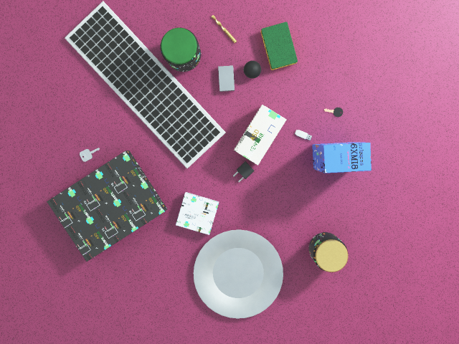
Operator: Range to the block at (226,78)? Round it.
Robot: 1.5 m.
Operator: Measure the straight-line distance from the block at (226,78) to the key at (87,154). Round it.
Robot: 0.4 m.
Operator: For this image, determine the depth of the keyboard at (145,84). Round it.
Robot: 1.5 m.
